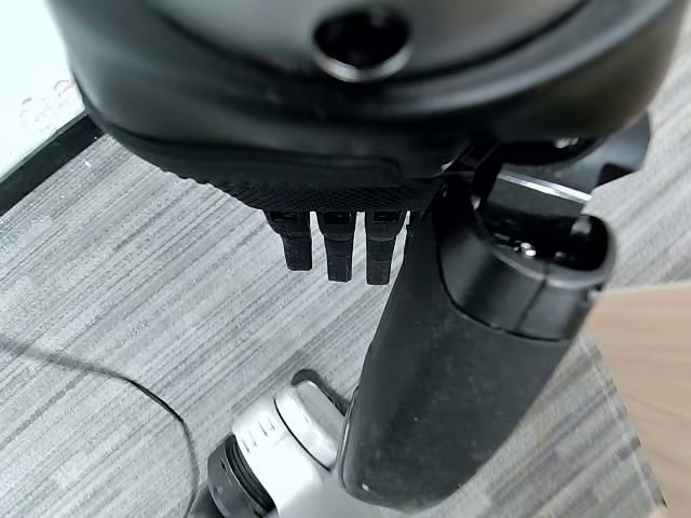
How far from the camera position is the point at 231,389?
55.8 centimetres

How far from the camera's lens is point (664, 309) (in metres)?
0.38

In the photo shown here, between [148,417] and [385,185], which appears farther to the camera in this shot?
[148,417]

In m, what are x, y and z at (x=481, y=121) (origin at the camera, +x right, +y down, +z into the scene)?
(0.018, -0.023, 0.050)

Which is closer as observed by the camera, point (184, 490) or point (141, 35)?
point (141, 35)

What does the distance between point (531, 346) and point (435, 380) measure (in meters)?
0.02

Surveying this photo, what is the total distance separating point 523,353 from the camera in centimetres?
6.0

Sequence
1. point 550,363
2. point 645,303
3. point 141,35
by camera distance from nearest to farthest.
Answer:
point 141,35 → point 550,363 → point 645,303

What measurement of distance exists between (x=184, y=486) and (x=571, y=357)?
68.5cm

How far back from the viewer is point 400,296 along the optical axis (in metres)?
0.07

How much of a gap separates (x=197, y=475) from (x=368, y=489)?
60.0 cm

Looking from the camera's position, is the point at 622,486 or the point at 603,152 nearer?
the point at 603,152

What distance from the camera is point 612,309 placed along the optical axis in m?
0.46

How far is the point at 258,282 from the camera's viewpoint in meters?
0.57

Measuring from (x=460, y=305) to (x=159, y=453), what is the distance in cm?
67.3

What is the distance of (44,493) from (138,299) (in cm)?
36.4

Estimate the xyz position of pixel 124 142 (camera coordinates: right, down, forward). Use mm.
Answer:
(-42, -23, 58)

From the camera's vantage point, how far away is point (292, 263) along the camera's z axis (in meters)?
0.17

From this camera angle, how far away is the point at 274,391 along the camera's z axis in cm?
55.8

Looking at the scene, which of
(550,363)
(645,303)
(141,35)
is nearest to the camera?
(141,35)

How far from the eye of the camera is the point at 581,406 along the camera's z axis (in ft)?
1.81

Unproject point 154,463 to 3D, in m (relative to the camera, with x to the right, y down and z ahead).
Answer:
(-0.342, 0.320, 0.548)

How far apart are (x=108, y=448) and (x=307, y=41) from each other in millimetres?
731
